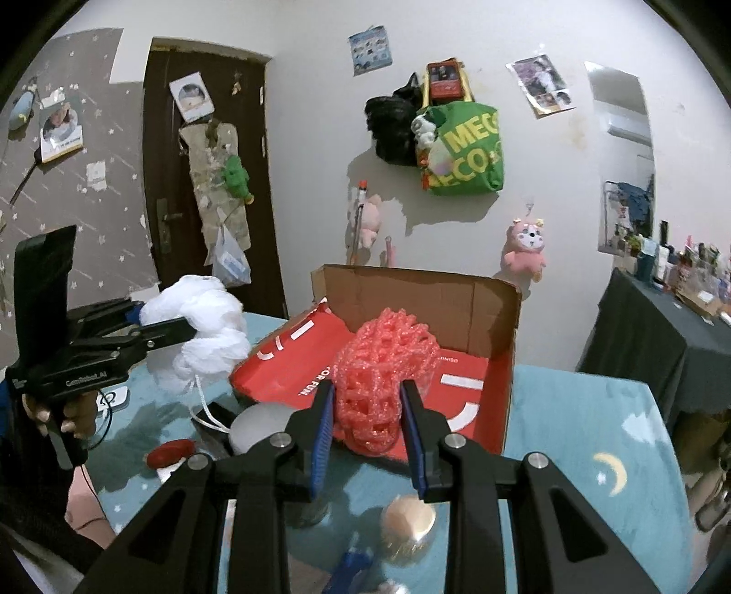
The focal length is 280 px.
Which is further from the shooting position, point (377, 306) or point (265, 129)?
point (265, 129)

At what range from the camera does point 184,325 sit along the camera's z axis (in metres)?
0.171

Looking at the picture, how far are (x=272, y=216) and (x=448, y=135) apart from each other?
1.157 meters

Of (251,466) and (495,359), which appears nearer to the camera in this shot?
(251,466)

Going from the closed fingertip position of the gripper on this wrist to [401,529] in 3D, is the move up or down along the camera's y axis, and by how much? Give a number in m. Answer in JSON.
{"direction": "down", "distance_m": 0.105}

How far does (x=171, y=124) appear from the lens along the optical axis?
0.837 metres

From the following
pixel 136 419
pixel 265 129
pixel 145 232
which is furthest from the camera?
pixel 265 129

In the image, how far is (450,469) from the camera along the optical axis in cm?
6.9

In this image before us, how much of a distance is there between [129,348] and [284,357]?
313 millimetres

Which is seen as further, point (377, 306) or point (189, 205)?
point (189, 205)

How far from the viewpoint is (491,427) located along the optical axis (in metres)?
0.283

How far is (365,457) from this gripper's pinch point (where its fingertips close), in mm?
203

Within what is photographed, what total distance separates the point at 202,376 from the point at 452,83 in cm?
121.9

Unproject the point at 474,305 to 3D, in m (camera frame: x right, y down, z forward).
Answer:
(0.170, -0.018, 0.416)

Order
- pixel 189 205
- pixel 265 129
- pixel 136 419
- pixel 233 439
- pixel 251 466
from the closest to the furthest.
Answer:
pixel 251 466 < pixel 233 439 < pixel 136 419 < pixel 189 205 < pixel 265 129

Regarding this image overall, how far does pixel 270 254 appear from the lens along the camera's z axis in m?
1.638

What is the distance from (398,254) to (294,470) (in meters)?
1.318

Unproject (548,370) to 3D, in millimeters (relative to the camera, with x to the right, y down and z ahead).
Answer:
(307, 90, 396)

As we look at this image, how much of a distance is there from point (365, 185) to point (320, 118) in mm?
511

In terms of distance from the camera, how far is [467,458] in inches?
2.65

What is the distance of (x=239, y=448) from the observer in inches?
6.35

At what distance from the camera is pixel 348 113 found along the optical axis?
3.682 ft

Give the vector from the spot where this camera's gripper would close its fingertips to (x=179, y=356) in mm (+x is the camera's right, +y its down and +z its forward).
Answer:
(-142, -7, 47)

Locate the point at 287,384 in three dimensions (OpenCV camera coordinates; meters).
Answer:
(-0.122, 0.103, 0.412)

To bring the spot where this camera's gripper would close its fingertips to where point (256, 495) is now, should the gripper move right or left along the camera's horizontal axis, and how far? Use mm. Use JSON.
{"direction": "left", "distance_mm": 27}

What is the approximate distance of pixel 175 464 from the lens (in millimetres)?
241

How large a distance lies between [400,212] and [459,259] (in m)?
0.349
